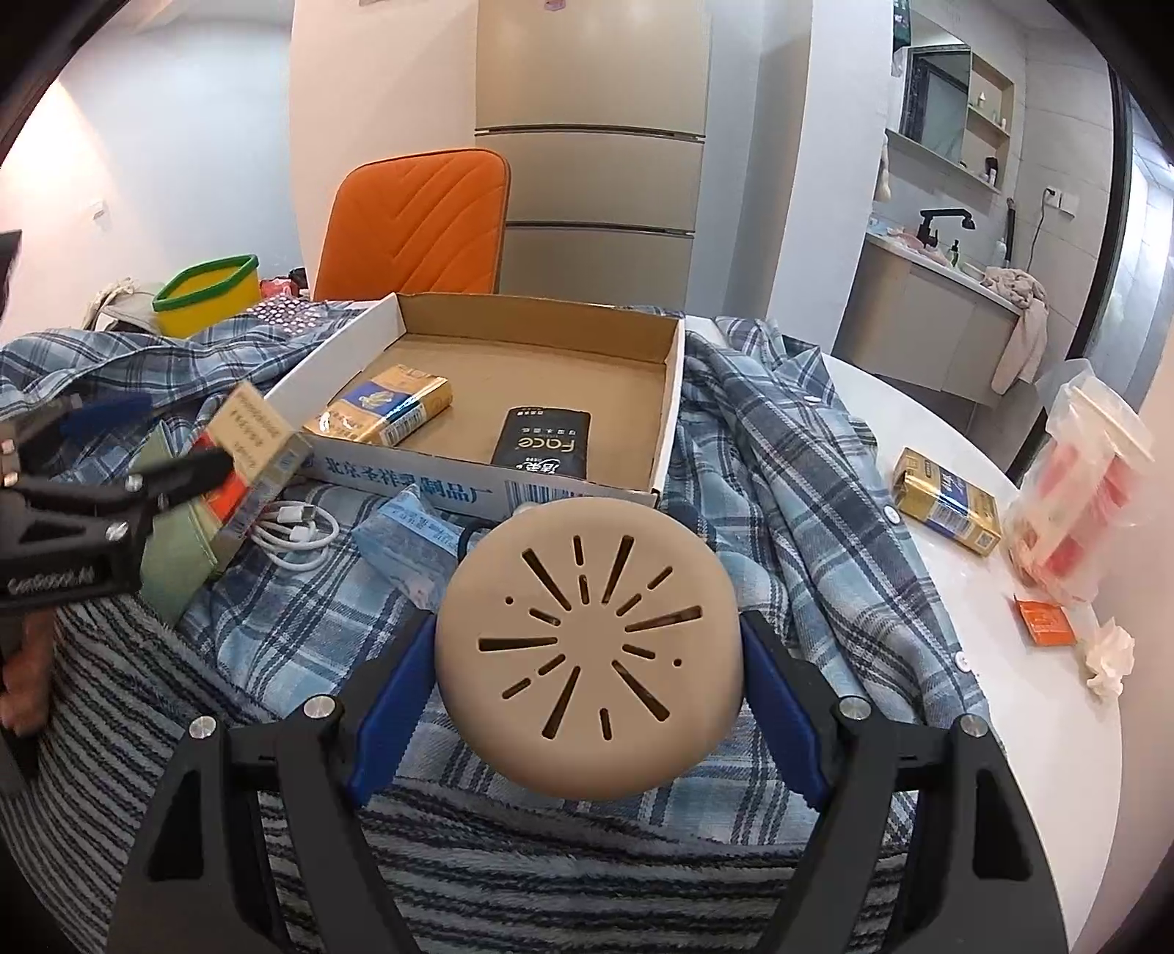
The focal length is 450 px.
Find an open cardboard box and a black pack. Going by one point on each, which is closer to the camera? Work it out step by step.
Open cardboard box: pixel (507, 492), depth ≈ 19.7 cm
Black pack: pixel (544, 441), depth ≈ 22.8 cm
Compare the depths: 19.7 < 22.8
Closer to the camera: open cardboard box
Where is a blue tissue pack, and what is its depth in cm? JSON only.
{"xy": [412, 544], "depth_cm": 17.0}
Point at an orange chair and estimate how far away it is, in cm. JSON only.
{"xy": [419, 221], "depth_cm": 47.5}
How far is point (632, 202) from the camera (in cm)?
87.1
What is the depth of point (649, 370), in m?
0.322
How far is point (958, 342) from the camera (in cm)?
102.2
